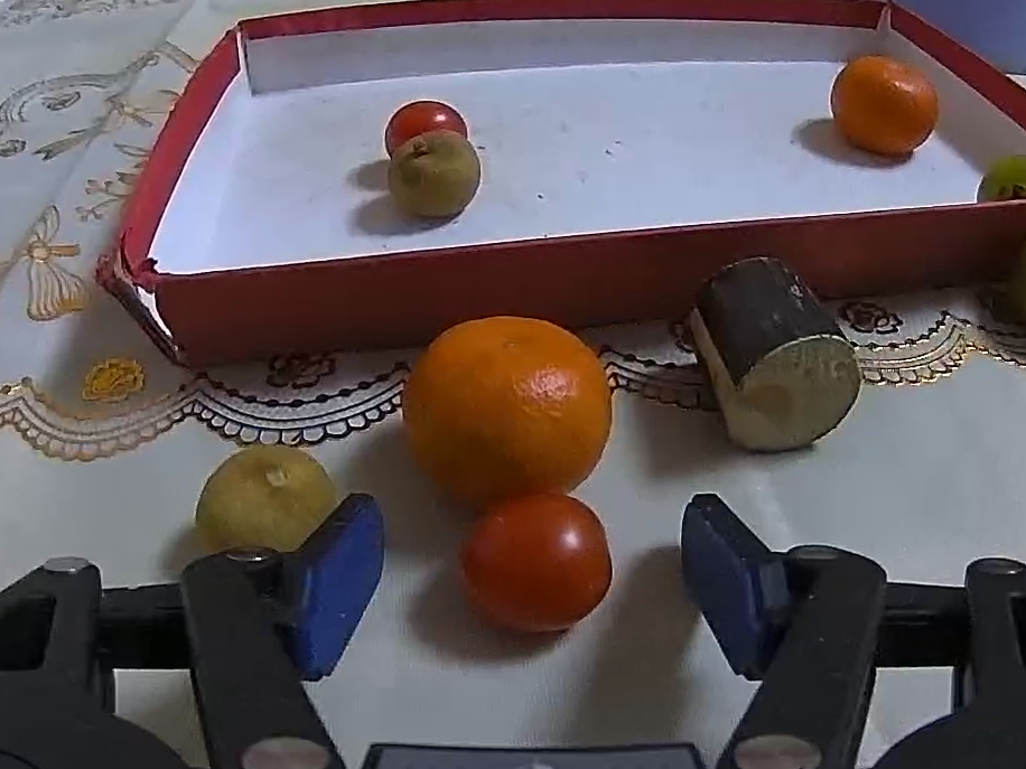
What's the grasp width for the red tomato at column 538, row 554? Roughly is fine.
3 cm.
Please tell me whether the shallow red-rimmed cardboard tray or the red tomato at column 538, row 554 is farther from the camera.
The shallow red-rimmed cardboard tray.
